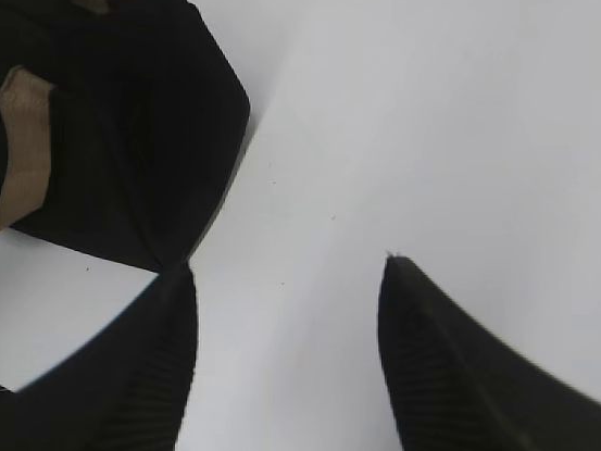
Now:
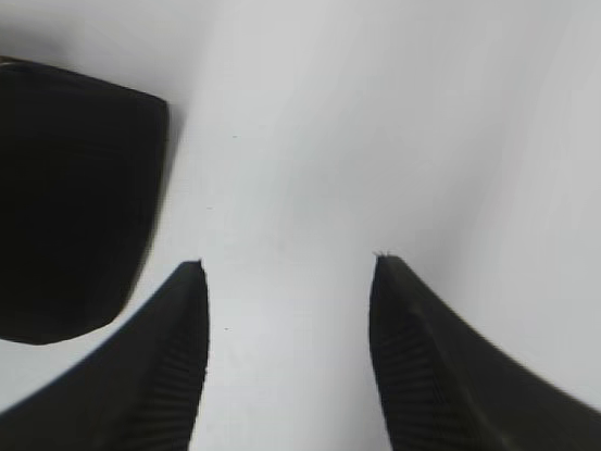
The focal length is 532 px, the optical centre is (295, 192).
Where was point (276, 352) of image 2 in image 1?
[317, 302]
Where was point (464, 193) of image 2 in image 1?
[475, 175]
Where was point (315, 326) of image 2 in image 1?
[352, 280]
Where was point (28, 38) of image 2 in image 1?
hidden
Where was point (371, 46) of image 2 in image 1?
[397, 66]
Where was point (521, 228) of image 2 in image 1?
[524, 204]
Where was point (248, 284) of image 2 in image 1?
[294, 242]
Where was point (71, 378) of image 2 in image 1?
on the gripper
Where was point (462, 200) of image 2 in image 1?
[474, 180]
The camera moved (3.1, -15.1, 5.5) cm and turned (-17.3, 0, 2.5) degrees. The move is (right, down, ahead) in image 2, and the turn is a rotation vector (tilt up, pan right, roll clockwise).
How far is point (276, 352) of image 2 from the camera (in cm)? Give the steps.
Same point in image 1: (317, 302)
Lens distortion: small
With the camera's turn undone = (317, 302) rotated by (17.3, 0, -2.5) degrees = (318, 139)
Disparity in y = 139 - 352 = -213 px
Pixels from centre = 139 - 192 = -53 px
Depth = (focal length * move down - pixels from centre * move ahead) / disparity = (532 * (-15.1) - (-53) * 5.5) / (-213) = (-8033.2 - (-291.5)) / (-213) = -7741.7 / (-213) = 36.3 cm
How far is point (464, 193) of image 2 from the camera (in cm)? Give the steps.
Same point in image 1: (475, 175)
Lens distortion: small
With the camera's turn undone = (475, 175) rotated by (17.3, 0, -2.5) degrees = (481, -1)
Disparity in y = -1 - 193 = -194 px
Pixels from centre = -1 - 192 = -193 px
Depth = (focal length * move down - pixels from centre * move ahead) / disparity = (532 * (-15.1) - (-193) * 5.5) / (-194) = (-8033.2 - (-1061.5)) / (-194) = -6971.7 / (-194) = 35.9 cm
